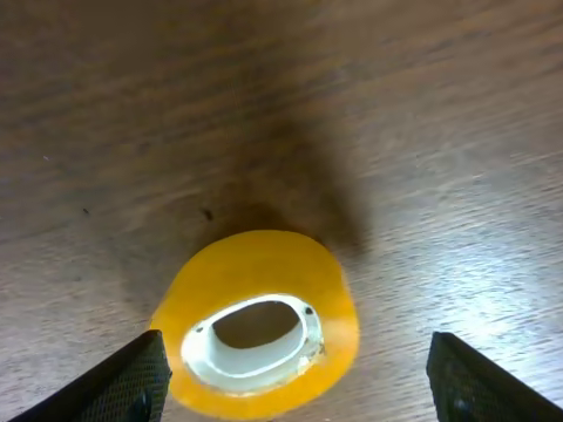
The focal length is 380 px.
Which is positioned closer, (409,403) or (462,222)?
(462,222)

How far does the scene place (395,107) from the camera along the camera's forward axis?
10.0 centimetres

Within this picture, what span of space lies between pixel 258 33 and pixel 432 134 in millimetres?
53

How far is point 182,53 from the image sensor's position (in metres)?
0.096

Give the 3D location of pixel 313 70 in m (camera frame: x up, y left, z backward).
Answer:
(0.036, -0.008, -0.097)

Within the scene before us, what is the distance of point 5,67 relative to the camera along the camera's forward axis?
0.097 meters

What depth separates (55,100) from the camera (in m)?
0.100

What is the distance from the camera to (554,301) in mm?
120

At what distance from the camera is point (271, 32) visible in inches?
3.70

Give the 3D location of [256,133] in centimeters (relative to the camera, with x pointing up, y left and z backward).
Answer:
(2.1, 0.7, -10.2)

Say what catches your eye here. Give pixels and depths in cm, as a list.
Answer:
- yellow roll (257, 325): 12.3 cm

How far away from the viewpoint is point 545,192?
107 mm

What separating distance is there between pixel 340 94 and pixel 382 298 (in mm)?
64

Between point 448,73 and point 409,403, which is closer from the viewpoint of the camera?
point 448,73

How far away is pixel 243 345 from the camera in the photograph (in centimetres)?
12.5

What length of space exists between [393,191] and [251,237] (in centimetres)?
4.2

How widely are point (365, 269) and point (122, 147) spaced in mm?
78
